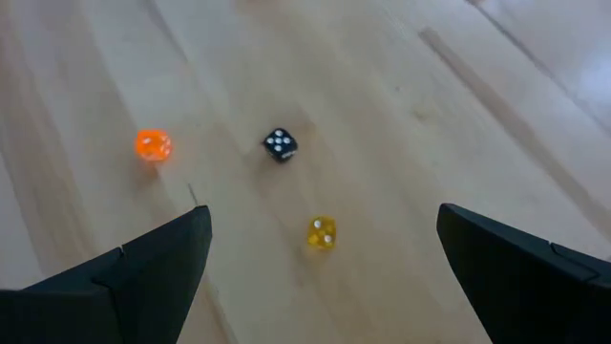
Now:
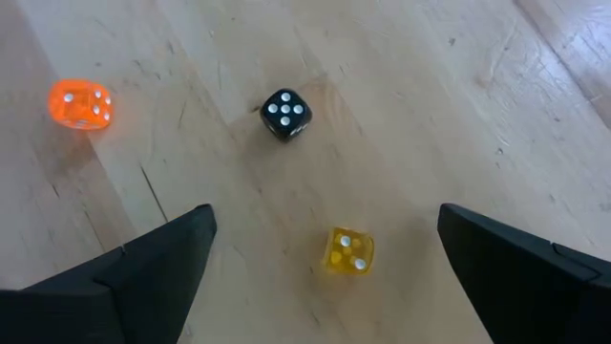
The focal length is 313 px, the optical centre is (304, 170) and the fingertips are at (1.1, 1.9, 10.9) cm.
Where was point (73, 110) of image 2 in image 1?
[147, 148]
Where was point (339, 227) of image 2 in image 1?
[316, 217]
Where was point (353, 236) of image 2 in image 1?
[323, 220]
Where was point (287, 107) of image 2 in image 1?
[280, 139]
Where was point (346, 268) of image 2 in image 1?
[320, 244]
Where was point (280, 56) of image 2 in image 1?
[277, 107]
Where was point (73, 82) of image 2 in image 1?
[149, 131]
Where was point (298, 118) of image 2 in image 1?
[287, 146]
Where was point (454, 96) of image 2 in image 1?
[399, 126]
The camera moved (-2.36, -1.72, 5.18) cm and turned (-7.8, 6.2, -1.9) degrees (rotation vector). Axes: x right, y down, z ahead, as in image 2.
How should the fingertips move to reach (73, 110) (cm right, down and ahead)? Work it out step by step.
Same point in image 1: (147, 148)
Lens distortion: small, but the point shifts too little to triangulate reliably
Estimated depth ≈ 10.2 cm
Right of the camera = (x - centre x) × depth / focal length = (73 - 304) × 10.2 / 313 = -7.5 cm
Down from the camera = (y - centre y) × depth / focal length = (110 - 170) × 10.2 / 313 = -2.0 cm
Offset = (right, down, depth) - fingertips = (-7.5, -2.0, 10.2) - (1.1, 1.9, 10.9) = (-8.6, -3.9, -0.7) cm
Is that point where the fingertips would close? no
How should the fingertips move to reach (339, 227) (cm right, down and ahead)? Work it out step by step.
Same point in image 1: (316, 217)
Lens distortion: small
Without the rotation = (316, 217) rotated by (7.8, -6.2, 1.9) degrees = (281, 174)
Disparity in x = 281 - 339 = -58 px
Pixels from centre = 281 - 304 = -23 px
Depth = (focal length × move right - pixels from centre × move ahead) / disparity = (313 × (-2.36) - (-23) × 5.18) / (-58) = (-738.68 - (-119.14)) / (-58) = -619.54 / (-58) = 10.7 cm
Right of the camera = (x - centre x) × depth / focal length = (339 - 304) × 10.7 / 313 = 1.2 cm
Down from the camera = (y - centre y) × depth / focal length = (227 - 170) × 10.7 / 313 = 1.9 cm
Offset = (right, down, depth) - fingertips = (1.2, 1.9, 10.7) - (1.1, 1.9, 10.9) = (0.1, 0.0, -0.2) cm
Is that point where the fingertips would close? yes
